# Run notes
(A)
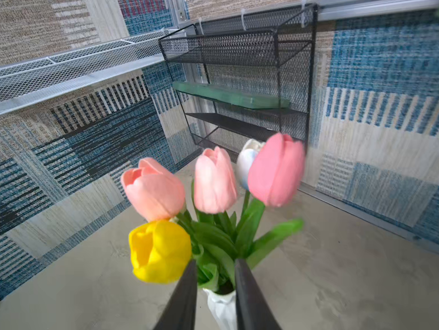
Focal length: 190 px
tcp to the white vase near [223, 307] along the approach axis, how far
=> 0.064 m
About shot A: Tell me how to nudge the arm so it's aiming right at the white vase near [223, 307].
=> 0.006 m right, 0.147 m down
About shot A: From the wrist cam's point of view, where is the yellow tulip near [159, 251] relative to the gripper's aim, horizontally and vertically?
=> 0.030 m left, 0.006 m up
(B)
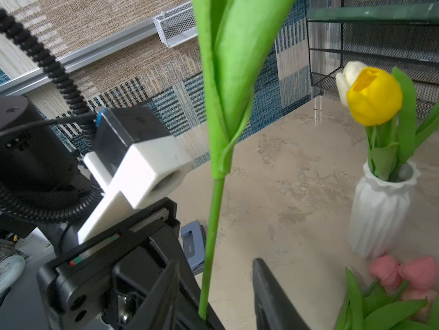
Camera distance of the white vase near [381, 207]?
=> 0.245 m
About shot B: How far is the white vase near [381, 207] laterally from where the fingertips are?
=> 0.209 m right
